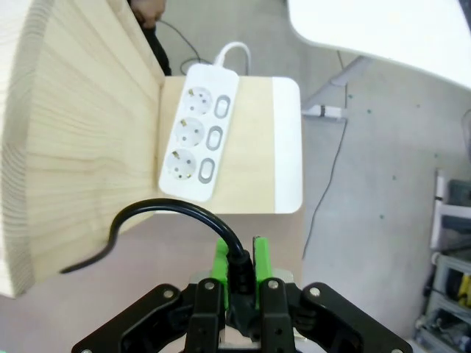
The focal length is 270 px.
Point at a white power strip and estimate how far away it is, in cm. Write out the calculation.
Location: (200, 130)
Edges: (173, 125), (226, 138)
Apparent size = √((226 − 173)² + (138 − 125)²) = 55 px
True size ≈ 7.0 cm
Depth = focal length × true size ÷ apparent size = 270 × 7.0 ÷ 55 = 34.4 cm
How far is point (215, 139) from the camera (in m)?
0.329
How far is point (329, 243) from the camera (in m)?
1.363
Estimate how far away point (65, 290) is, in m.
0.404
